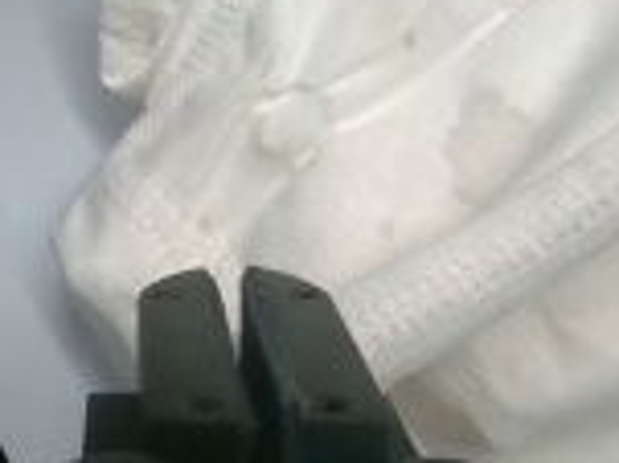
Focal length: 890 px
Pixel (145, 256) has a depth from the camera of 16 centimetres.
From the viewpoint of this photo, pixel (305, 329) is 9 centimetres away.
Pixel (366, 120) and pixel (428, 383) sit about 5 centimetres from each other.
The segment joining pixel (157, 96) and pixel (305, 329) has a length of 9 centimetres.
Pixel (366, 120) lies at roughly 16 centimetres from the camera.
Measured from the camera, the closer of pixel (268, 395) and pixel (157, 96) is pixel (268, 395).
